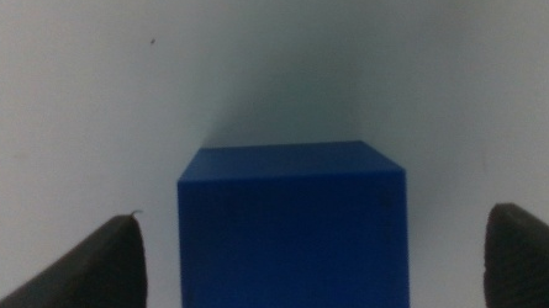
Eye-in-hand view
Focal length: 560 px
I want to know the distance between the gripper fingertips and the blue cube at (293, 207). 0.01 metres.
